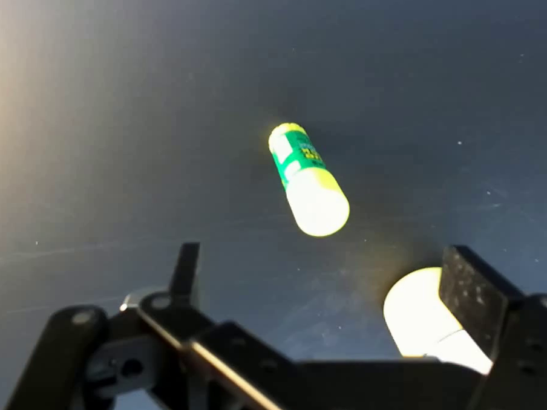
(1) Tell which is farther away: the table at pixel 93,124 or the mug at pixel 422,314.
Solution: the mug
(2) Give me the range from the camera to the glue stick at pixel 307,175. Report lengths in centimeters. Round it. Don't use digits.
Solution: twenty-eight centimetres
(3) How much distance lies between the mug at pixel 422,314 and the glue stick at pixel 307,175, point to point (centimeters)? Round it. Don't use digits.
Solution: nineteen centimetres
(4) Of the point at 458,178 and the point at 192,272, which lies nearer to the camera?
Solution: the point at 192,272
(5) Compare the point at 545,111 with the point at 527,375: which one is closer to the camera?
Solution: the point at 527,375
(6) How much extra depth does the point at 196,317 have over the point at 74,367 (centimeters)? Round it. Don't use digits.
Solution: two centimetres
(7) If I drew a straight line from the point at 527,375 to the table at pixel 93,124, how long would it be (centimeters)? Round it. Don't use digits.
Solution: thirty-two centimetres
